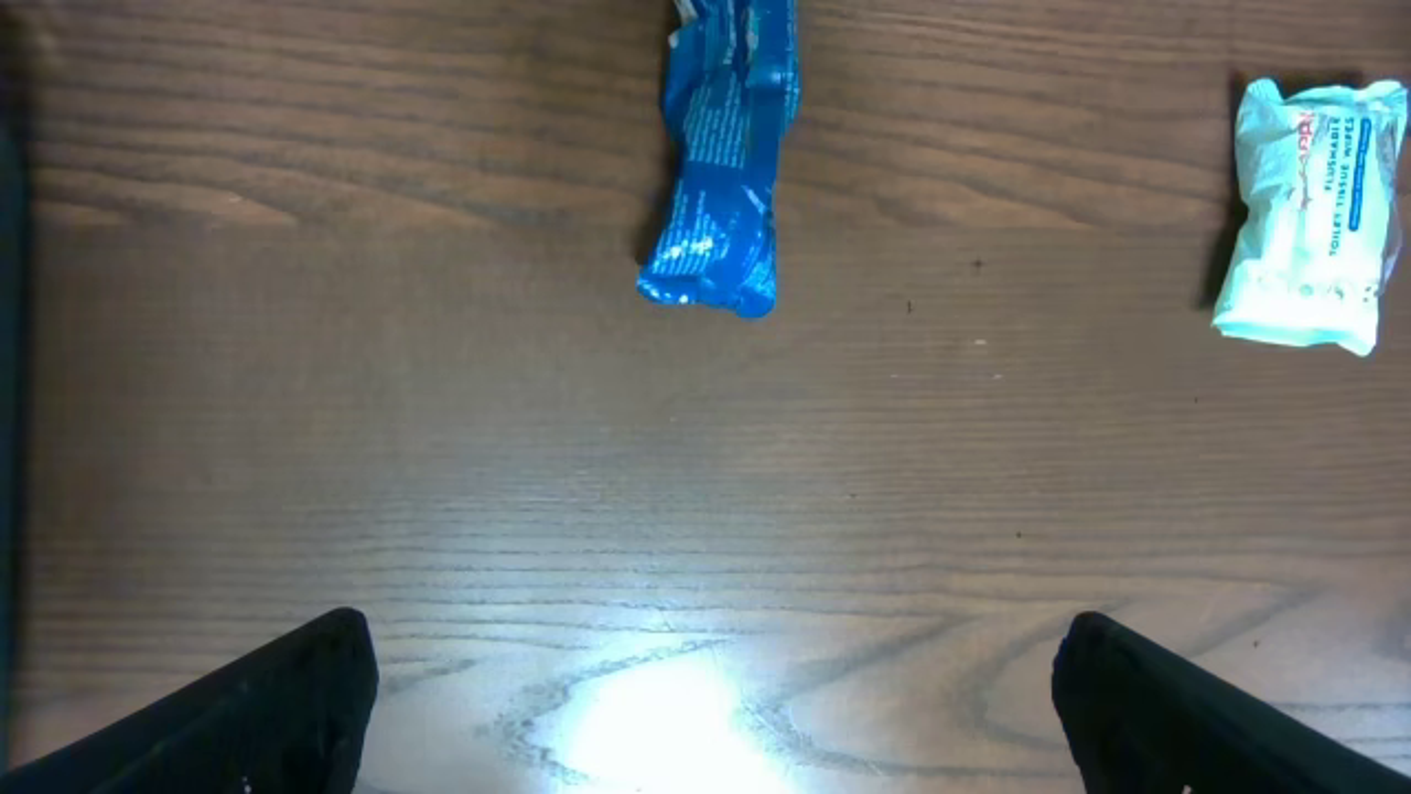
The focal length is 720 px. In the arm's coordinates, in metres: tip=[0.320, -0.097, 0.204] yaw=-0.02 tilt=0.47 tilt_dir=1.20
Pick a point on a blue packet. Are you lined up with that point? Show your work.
Blue packet: at (733, 67)
Spot straight below the gripper: (624, 468)
Gap right in the image ≈ 0.040 m
Gap up in the image ≈ 0.161 m
Image right, in the arm's axes = (cos(yaw), sin(yaw)) = (cos(-0.02), sin(-0.02)) = (1.000, -0.020)
Image up, in the arm's axes = (-sin(yaw), cos(yaw)) = (0.020, 1.000)
Move = gap right * image right + gap up * image up = 0.040 * (1.000, -0.020) + 0.161 * (0.020, 1.000) = (0.043, 0.160) m
Target = tip + move = (0.320, -0.097) + (0.043, 0.160) = (0.363, 0.063) m
Distance to move = sqrt(0.043^2 + 0.160^2) = 0.166 m
Lined up (within 0.02 m)? 0.166 >= 0.02, so no
